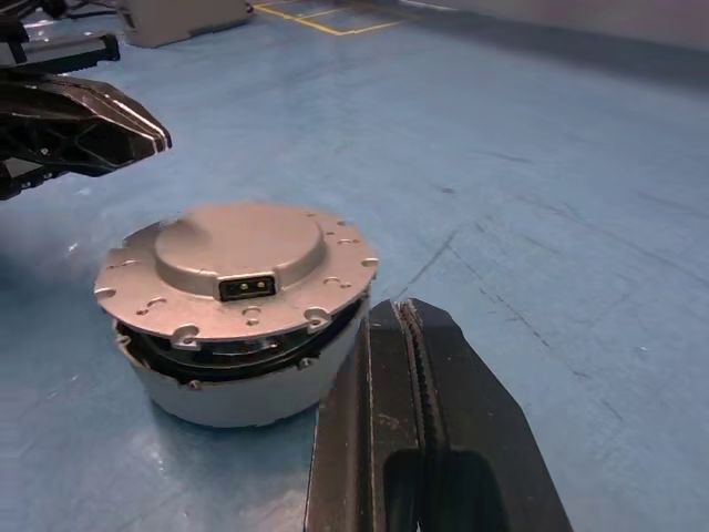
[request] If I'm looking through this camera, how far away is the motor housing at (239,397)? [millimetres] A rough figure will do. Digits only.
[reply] 135
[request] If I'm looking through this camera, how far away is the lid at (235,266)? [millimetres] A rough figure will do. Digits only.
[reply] 133
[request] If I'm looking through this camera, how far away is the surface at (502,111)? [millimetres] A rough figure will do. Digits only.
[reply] 354
